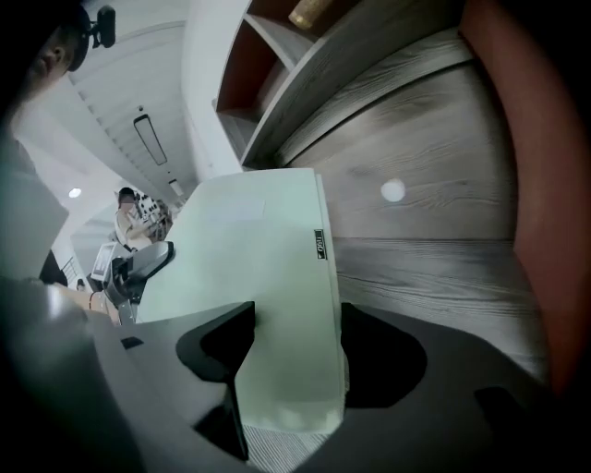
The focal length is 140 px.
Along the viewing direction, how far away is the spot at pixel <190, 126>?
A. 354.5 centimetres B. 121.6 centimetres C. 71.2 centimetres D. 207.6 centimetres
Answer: B
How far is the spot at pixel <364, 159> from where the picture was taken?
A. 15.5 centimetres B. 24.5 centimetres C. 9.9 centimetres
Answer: B
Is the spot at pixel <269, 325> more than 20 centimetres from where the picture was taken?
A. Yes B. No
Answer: B
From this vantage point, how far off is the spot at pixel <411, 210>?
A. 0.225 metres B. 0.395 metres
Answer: A
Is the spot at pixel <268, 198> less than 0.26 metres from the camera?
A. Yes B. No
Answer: A
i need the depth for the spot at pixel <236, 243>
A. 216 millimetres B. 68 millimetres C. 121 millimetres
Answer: C
